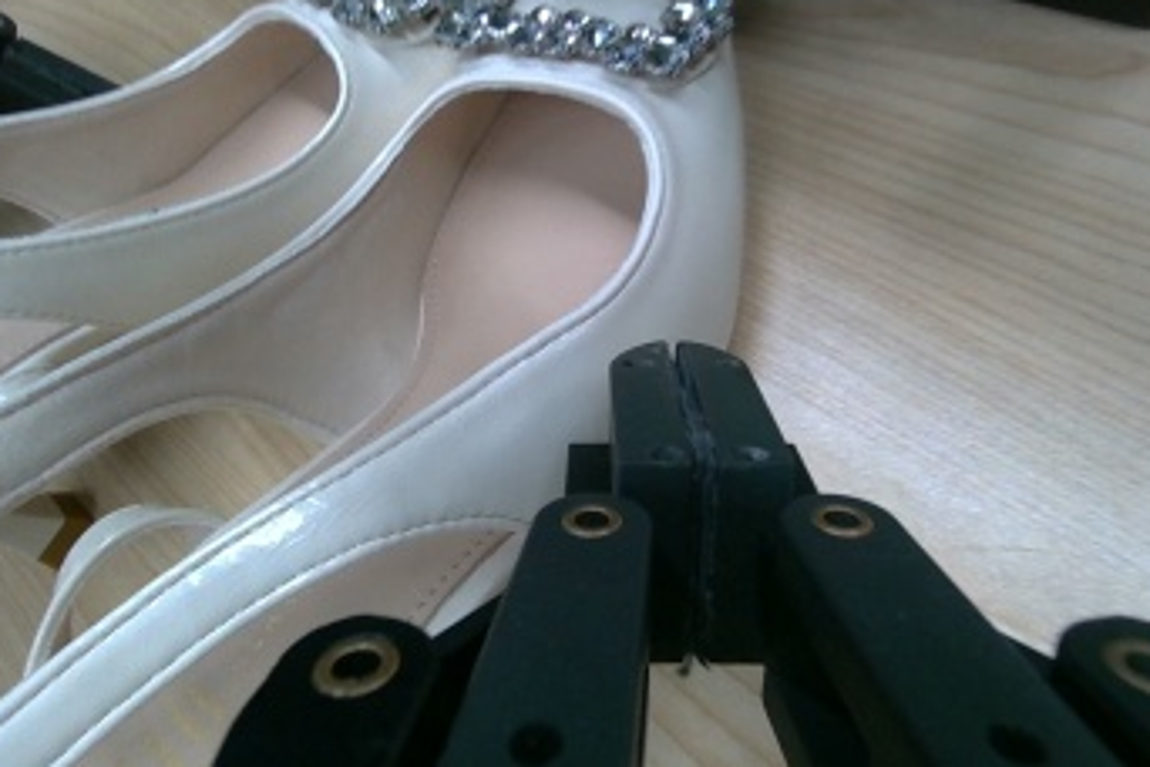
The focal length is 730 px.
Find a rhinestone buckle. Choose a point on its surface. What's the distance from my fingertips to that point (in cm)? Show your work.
Where the fingertips would meet: pixel (671, 408), depth ≈ 11.2 cm
Rhinestone buckle: pixel (509, 5), depth ≈ 15.4 cm
Forward = object depth − fingertip depth = 15.4 − 11.2 = 4.2 cm
Right of the fingertips ≈ -3.1 cm
Down from the fingertips ≈ -8.3 cm
Distance = √(forward² + right² + down²) = √(4.2² + (-3.1)² + (-8.3)²) = 9.8 cm
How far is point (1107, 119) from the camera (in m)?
0.143
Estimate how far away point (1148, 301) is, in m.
0.129
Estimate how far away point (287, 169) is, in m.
0.145
